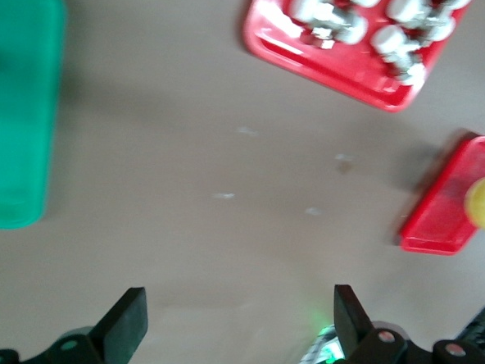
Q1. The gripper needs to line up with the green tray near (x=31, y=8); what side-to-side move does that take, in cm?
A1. left: 25.0 cm

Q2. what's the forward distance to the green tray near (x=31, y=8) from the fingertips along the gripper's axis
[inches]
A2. 8.3 in

